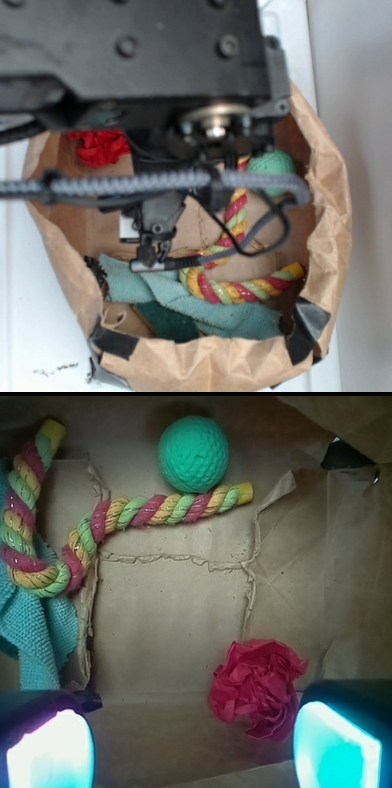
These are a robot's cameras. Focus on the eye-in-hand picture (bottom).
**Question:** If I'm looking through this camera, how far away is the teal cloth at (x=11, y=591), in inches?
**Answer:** Somewhere near 6.1 in.

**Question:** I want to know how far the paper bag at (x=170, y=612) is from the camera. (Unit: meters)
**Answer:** The paper bag at (x=170, y=612) sits about 0.203 m away.

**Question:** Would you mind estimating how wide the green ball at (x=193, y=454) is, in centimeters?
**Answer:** I'd say 4.2 cm.

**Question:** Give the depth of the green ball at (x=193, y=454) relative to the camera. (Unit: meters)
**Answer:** 0.156 m from the camera.

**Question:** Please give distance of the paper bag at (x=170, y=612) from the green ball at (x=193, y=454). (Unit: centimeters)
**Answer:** They're about 10.1 cm apart.

